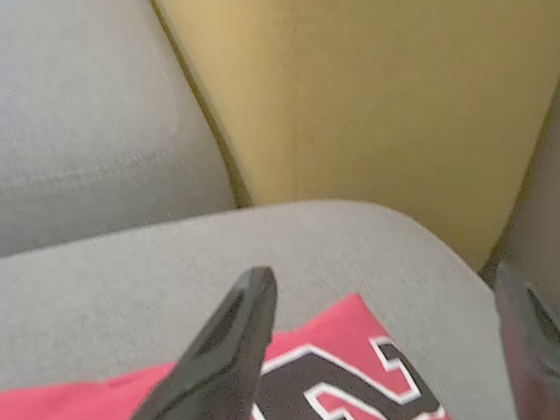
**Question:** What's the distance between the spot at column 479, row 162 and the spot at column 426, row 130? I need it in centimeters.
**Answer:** 8.9 centimeters

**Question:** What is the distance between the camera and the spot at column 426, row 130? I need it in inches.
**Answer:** 18.9 inches

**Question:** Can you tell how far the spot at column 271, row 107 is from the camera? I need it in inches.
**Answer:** 18.5 inches

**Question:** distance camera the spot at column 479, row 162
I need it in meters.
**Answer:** 0.531 meters

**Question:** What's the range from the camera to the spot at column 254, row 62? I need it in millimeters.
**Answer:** 464 millimeters

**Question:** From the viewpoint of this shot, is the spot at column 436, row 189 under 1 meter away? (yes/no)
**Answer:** Yes

